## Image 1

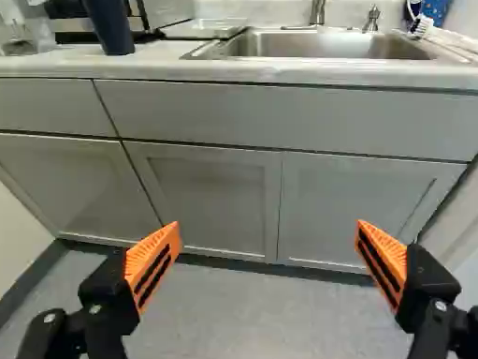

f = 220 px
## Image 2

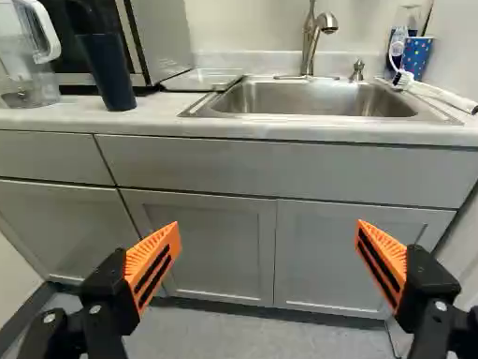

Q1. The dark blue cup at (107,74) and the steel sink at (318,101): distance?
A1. 66.7 centimetres

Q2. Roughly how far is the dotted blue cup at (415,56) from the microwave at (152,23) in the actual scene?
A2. 83.7 centimetres

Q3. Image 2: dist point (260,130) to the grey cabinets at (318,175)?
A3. 17.2 centimetres

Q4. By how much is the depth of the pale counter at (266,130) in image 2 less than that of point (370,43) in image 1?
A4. 24.0 centimetres

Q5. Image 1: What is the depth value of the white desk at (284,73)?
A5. 43.9 centimetres

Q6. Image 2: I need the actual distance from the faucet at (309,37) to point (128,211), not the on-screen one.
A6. 84.1 centimetres

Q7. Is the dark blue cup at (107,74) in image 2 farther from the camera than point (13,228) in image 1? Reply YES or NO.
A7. NO

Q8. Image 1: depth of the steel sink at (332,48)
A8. 75.3 centimetres

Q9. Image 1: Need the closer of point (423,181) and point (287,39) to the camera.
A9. point (423,181)

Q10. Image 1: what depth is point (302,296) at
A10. 83.2 centimetres

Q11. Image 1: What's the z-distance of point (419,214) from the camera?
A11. 59.6 centimetres

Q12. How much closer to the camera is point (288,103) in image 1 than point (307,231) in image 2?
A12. 14.0 centimetres

